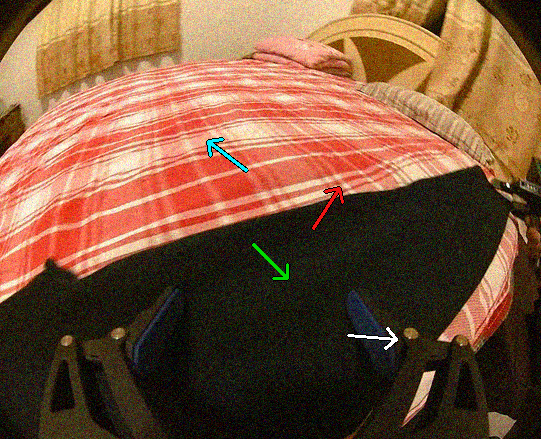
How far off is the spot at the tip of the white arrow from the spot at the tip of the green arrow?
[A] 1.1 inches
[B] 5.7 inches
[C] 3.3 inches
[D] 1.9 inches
C

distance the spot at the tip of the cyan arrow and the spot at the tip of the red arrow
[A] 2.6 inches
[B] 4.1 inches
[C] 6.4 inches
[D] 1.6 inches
C

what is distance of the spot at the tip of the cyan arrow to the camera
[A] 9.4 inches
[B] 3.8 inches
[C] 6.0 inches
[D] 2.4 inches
A

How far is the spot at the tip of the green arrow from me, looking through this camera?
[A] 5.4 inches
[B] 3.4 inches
A

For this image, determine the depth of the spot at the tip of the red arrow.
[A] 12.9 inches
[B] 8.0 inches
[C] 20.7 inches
B

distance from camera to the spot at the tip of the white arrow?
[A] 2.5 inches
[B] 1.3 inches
A

